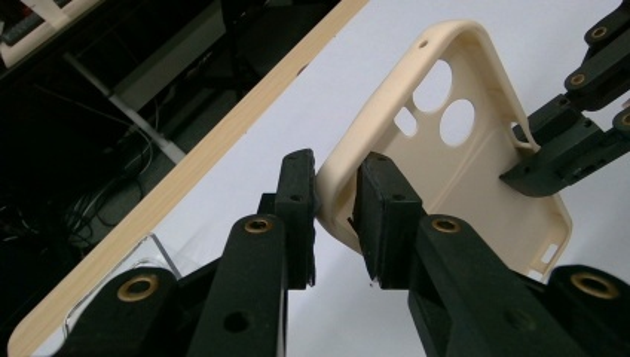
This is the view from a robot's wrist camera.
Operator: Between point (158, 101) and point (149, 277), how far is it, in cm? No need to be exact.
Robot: Somewhere around 198 centimeters.
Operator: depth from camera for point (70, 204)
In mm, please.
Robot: Roughly 1682 millimeters.
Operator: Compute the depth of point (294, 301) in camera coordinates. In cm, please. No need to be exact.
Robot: 28 centimeters or so.
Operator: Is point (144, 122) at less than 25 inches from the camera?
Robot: Nope.
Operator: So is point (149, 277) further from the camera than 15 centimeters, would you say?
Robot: Nope.
